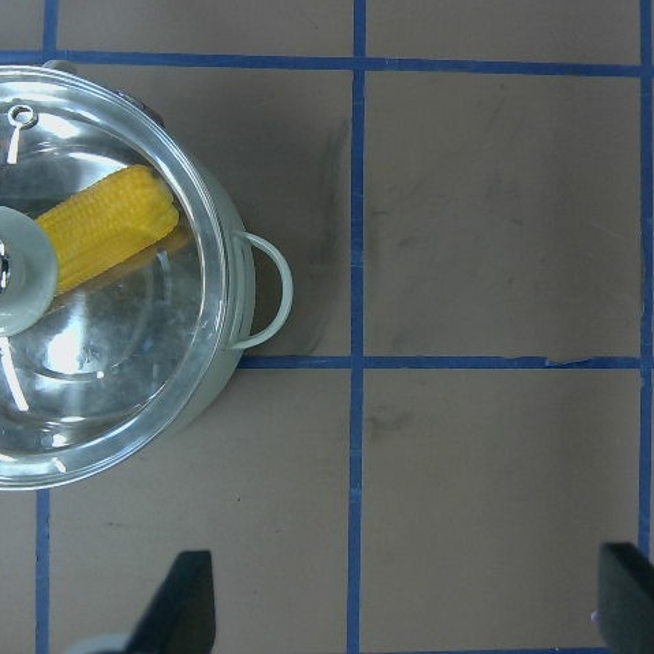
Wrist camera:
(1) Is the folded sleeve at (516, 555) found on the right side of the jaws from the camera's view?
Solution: Not in frame.
